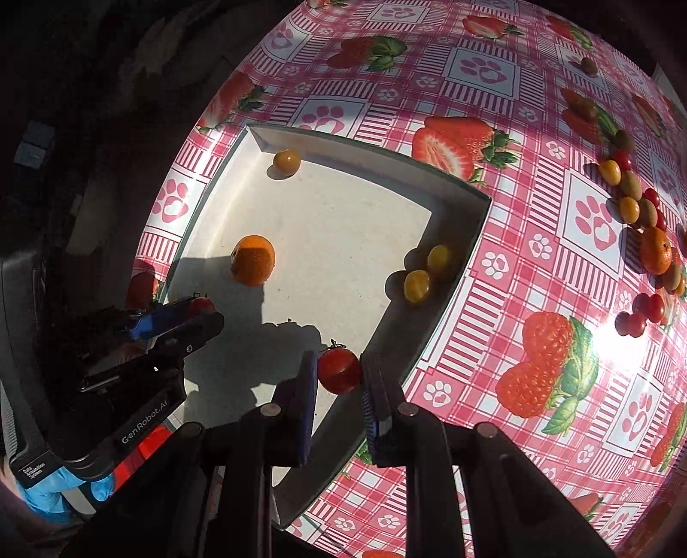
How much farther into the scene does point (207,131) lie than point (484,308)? 0.060 metres.
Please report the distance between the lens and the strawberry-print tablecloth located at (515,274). 0.150 metres.
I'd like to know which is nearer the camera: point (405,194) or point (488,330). Point (488,330).
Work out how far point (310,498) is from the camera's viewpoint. 0.166 metres.
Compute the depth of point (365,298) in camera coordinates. 0.180 metres.
